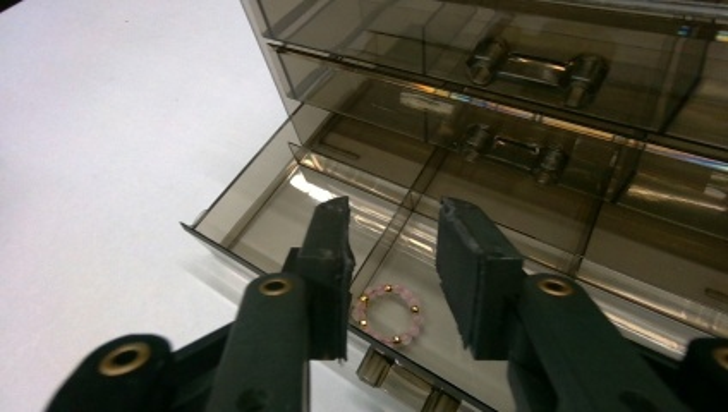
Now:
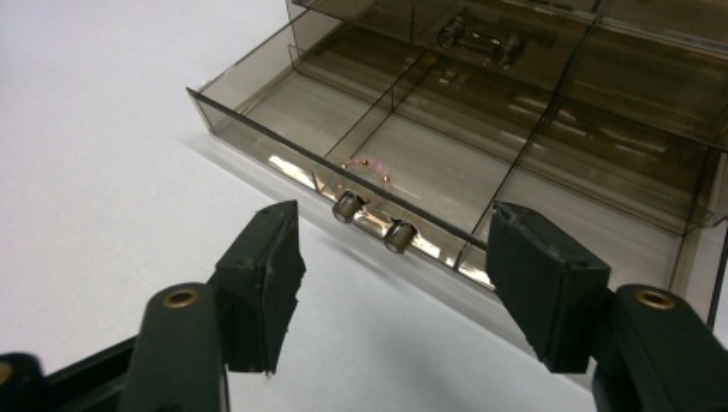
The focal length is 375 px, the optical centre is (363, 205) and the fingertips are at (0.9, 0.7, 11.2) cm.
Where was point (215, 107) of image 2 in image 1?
[208, 242]
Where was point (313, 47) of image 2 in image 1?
[316, 132]
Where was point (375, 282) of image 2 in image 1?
out of view
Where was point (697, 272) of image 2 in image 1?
out of view
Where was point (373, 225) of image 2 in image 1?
[408, 392]
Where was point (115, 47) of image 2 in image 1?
[112, 150]
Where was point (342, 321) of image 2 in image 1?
out of view
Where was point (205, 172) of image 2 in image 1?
[212, 307]
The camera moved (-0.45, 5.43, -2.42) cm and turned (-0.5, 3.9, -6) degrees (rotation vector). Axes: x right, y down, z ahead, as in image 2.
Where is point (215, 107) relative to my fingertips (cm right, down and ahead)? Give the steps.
Same point in image 1: (208, 242)
Lens distortion: small
Without the rotation = (208, 242) rotated by (0.5, -3.9, 6) degrees = (174, 222)
Shift in y = 222 − 107 = 115 px
Pixels from centre = 222 − 205 = 17 px
Depth = (focal length × move down − pixels from centre × move ahead) ÷ shift = (375 × 5.43 − 17 × (-2.42)) ÷ 115 = (2036.25 − (-41.14)) ÷ 115 = 2077.39 ÷ 115 = 18.1 cm
Right of the camera = (x − centre x) × depth ÷ focal length = (215 − 363) × 18.1 ÷ 375 = -7.1 cm
Down from the camera = (y − centre y) × depth ÷ focal length = (107 − 205) × 18.1 ÷ 375 = -4.7 cm
From the fingertips = (right, down, depth) − fingertips = (-7.1, -4.7, 18.1) − (0.9, 0.7, 11.2) = (-8.0, -5.4, 6.9) cm
Between the fingers? no
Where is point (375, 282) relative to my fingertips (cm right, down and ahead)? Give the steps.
Same point in image 1: out of view, so can't triangulate
Estimated depth ≈ 15.3 cm
Right of the camera = (x − centre x) × depth ÷ focal length = (375 − 363) × 15.3 ÷ 375 = 0.5 cm
Down from the camera = (y − centre y) × depth ÷ focal length = (282 − 205) × 15.3 ÷ 375 = 3.1 cm
From the fingertips = (right, down, depth) − fingertips = (0.5, 3.1, 15.3) − (0.9, 0.7, 11.2) = (-0.4, 2.4, 4.1) cm
Between the fingers? no
